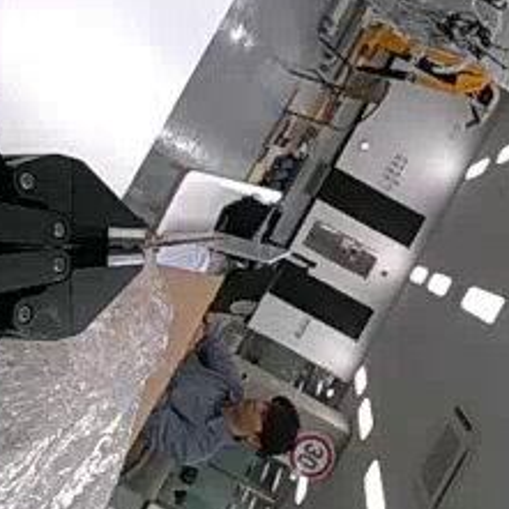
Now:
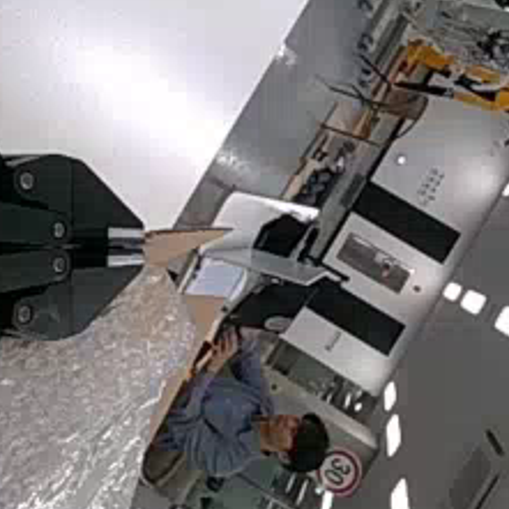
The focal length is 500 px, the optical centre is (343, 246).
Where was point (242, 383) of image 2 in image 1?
[209, 369]
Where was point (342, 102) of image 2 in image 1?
[303, 86]
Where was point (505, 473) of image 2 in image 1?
[474, 447]
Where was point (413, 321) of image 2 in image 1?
[381, 305]
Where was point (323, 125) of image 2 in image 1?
[285, 110]
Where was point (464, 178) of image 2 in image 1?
[427, 162]
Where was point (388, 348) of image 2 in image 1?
[357, 334]
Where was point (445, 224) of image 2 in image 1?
[410, 208]
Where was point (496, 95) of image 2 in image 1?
[456, 78]
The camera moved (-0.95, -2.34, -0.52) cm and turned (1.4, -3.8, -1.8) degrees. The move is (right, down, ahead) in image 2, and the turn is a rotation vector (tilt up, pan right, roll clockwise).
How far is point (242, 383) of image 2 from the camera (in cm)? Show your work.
Match in image 1: (209, 369)
Lens distortion: small
With the camera's turn undone = (209, 369) rotated by (-1.4, 3.8, 1.8) degrees = (239, 376)
Shift in y = 376 - 383 = -7 px, too small to triangulate
Depth by eye ~ 207.5 cm
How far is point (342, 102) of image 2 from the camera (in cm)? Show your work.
Match in image 1: (303, 86)
Lens distortion: small
With the camera's turn undone = (303, 86) rotated by (-1.4, 3.8, 1.8) degrees = (341, 99)
Shift in y = 99 - 102 = -3 px, too small to triangulate
Depth by eye ~ 458.7 cm
